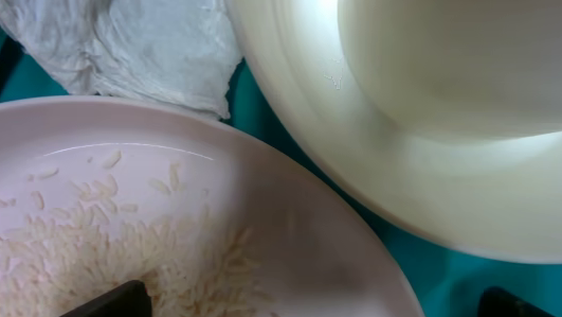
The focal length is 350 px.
Is the right half of the image free of the part of the plate at (54, 139)? Answer: yes
Which side of the image, right or left, is farther from the plate at (54, 139)? Answer: right
